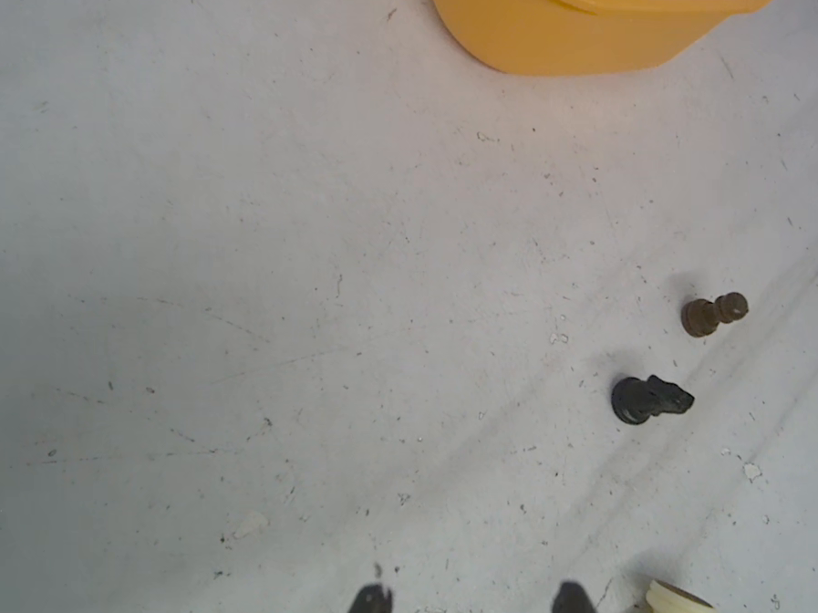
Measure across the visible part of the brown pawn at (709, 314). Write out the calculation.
True size: about 2.8 cm
Endpoints: (682, 323), (747, 302)
Size in pixels = sqrt((747 - 682)^2 + (323 - 302)^2) = 68 px
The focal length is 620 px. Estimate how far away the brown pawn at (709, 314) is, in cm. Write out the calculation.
Distance from the camera = focal length * true size / size in pixels = 620 * 2.8 / 68 = 25.5 cm
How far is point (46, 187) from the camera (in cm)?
18.6
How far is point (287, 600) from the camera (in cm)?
18.1
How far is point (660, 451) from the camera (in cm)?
24.9
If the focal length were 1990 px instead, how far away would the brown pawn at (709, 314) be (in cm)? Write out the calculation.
Distance from the camera = focal length * true size / size in pixels = 1990 * 2.8 / 68 = 81.9 cm
